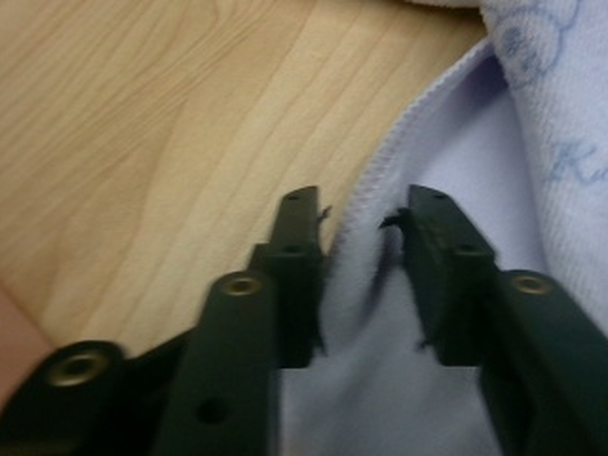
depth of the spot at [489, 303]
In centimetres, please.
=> I'd say 7.1 centimetres.
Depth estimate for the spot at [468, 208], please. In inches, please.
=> It's about 4.0 inches away.
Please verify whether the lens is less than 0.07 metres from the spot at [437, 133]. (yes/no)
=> No
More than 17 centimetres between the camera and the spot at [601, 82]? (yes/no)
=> No
